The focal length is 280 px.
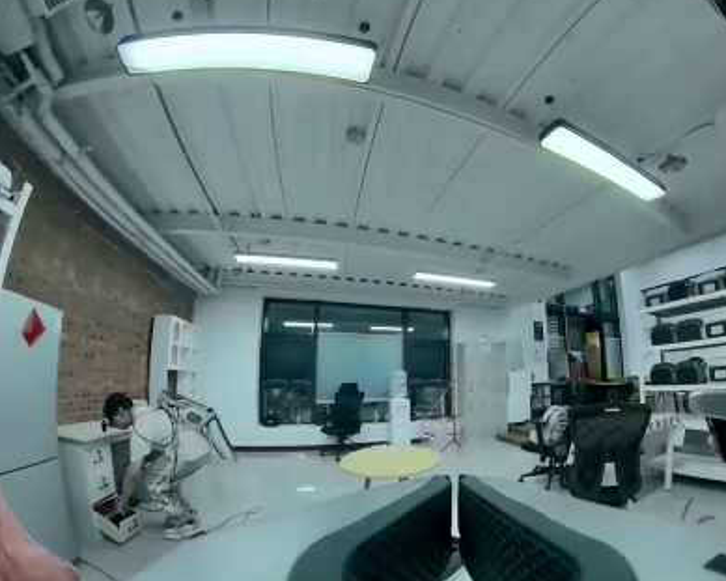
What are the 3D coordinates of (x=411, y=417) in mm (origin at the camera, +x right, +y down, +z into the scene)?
(826, 2377, 4914)

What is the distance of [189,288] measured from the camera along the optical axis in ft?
15.710

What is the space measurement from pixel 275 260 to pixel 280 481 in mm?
2652

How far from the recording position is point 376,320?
547.6 centimetres

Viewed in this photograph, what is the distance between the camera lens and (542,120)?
1610 mm

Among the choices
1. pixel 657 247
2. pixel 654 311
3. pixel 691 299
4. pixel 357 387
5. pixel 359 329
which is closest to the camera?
pixel 691 299

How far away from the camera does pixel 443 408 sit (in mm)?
4987

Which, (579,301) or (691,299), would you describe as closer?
(691,299)

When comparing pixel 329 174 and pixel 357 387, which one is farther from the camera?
pixel 357 387

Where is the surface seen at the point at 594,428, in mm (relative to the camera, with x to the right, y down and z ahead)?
(1371, 827, 1191)

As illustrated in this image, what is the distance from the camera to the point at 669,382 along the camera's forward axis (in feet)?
5.486

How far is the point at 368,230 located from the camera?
3.495 metres

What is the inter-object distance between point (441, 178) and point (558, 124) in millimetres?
1260

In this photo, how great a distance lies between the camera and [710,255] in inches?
115.29

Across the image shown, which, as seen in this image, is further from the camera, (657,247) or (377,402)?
(377,402)

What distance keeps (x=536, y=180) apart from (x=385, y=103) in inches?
57.57

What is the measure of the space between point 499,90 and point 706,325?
110.98 inches

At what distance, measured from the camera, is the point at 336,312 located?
17.887ft

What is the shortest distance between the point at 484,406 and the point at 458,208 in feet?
11.950

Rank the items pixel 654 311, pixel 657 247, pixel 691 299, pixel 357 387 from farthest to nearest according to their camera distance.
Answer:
pixel 357 387
pixel 657 247
pixel 654 311
pixel 691 299

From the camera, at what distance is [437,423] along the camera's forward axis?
4.389 meters

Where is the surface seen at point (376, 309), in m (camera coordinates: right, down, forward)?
(0.243, 0.357, 5.545)

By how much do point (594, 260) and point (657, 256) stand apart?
1.028 meters
